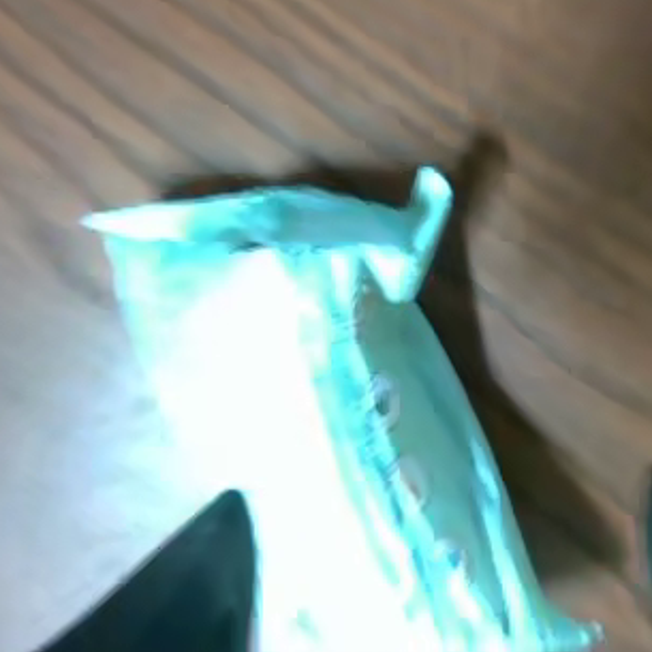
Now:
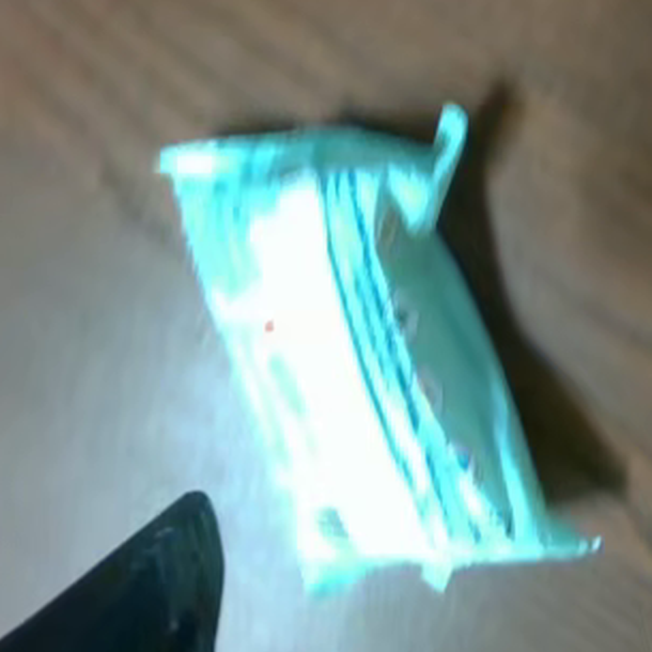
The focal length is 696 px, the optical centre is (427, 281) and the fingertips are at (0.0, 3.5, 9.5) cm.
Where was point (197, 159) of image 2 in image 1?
[139, 222]
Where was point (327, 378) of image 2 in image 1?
[301, 462]
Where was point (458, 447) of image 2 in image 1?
[448, 543]
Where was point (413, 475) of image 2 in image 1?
[398, 574]
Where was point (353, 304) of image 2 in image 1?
[328, 394]
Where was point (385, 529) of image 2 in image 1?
[367, 628]
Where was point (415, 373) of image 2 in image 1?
[397, 464]
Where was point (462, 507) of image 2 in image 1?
[454, 605]
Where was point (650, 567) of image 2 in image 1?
[647, 638]
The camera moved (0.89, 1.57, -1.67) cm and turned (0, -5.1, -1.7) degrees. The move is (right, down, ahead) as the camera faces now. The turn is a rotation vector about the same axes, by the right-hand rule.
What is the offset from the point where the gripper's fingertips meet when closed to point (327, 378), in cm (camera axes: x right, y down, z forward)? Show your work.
Same point in image 1: (301, 462)
Lens distortion: small
Without the rotation = (301, 462) rotated by (0, 5.1, 1.7) degrees = (359, 457)
Parallax in y = 457 - 378 = 79 px
Pixels from centre = 457 - 281 = 176 px
Depth = (focal length * move down - pixels from centre * move ahead) / parallax = (696 * 1.57 - 176 * (-1.67)) / 79 = (1092.72 - (-293.92)) / 79 = 1386.64 / 79 = 17.6 cm
Right of the camera = (x - centre x) * depth / focal length = (327 - 427) * 17.6 / 696 = -2.5 cm
Down from the camera = (y - centre y) * depth / focal length = (378 - 281) * 17.6 / 696 = 2.5 cm
From the fingertips = (right, down, depth) - fingertips = (-2.5, 2.5, 17.6) - (0.0, 3.5, 9.5) = (-2.5, -1.0, 8.1) cm
Between the fingers? no
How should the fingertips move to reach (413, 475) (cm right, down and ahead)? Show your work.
Same point in image 1: (398, 574)
Lens distortion: small
Without the rotation = (398, 574) rotated by (0, 5.1, 1.7) degrees = (451, 574)
Parallax in y = 574 - 475 = 99 px
Pixels from centre = 574 - 281 = 293 px
Depth = (focal length * move down - pixels from centre * move ahead) / parallax = (696 * 1.57 - 293 * (-1.67)) / 99 = (1092.72 - (-489.31)) / 99 = 1582.03 / 99 = 16.0 cm
Right of the camera = (x - centre x) * depth / focal length = (413 - 427) * 16.0 / 696 = -0.3 cm
Down from the camera = (y - centre y) * depth / focal length = (475 - 281) * 16.0 / 696 = 4.5 cm
From the fingertips = (right, down, depth) - fingertips = (-0.3, 4.5, 16.0) - (0.0, 3.5, 9.5) = (-0.3, 1.0, 6.5) cm
Between the fingers? no
